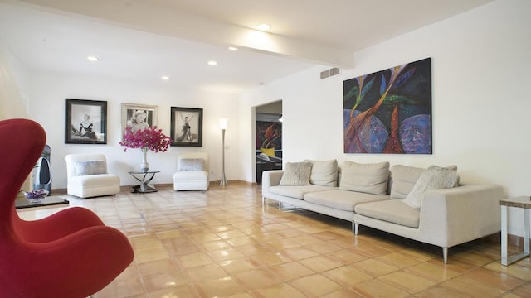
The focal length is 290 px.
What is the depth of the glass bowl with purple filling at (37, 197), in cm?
270.3
